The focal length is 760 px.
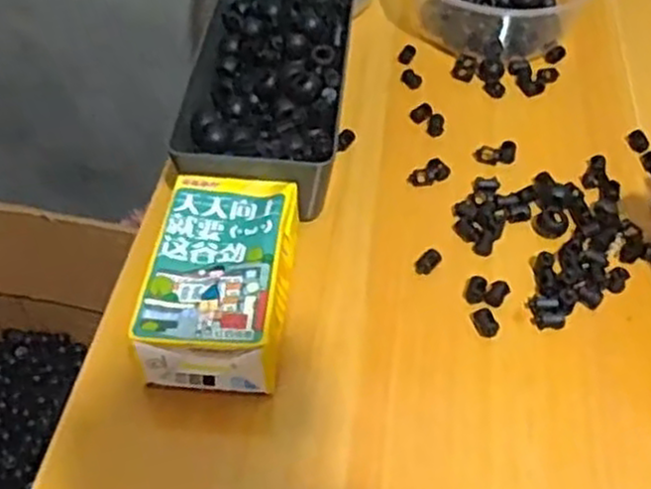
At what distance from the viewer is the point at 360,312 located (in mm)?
398

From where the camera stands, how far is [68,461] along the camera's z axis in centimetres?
33.4

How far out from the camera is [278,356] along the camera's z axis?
0.378 meters

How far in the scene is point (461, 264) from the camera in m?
0.420

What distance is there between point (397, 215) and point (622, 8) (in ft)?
0.965

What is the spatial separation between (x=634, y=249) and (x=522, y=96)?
146 mm

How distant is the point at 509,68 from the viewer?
534 mm

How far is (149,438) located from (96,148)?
0.606 m

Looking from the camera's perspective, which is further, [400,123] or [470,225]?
[400,123]

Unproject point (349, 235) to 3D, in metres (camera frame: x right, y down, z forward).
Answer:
(0.014, -0.005, 0.435)

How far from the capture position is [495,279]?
0.412m

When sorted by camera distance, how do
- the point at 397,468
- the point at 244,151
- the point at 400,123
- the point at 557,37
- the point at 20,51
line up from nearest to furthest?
the point at 397,468
the point at 244,151
the point at 400,123
the point at 557,37
the point at 20,51

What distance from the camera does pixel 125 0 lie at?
71.4 cm

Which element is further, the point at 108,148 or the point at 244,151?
the point at 108,148

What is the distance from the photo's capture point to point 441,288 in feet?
1.345

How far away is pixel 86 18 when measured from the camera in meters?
0.741

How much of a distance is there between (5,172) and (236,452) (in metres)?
0.741

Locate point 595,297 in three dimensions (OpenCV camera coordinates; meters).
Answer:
(0.142, 0.028, 0.398)

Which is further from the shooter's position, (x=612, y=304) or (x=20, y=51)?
(x=20, y=51)

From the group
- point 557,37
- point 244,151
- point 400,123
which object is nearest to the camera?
point 244,151

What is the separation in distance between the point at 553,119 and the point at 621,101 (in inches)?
2.23

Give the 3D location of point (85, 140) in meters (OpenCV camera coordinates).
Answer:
(-0.274, -0.119, 0.884)

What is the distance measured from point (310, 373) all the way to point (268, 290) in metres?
0.050
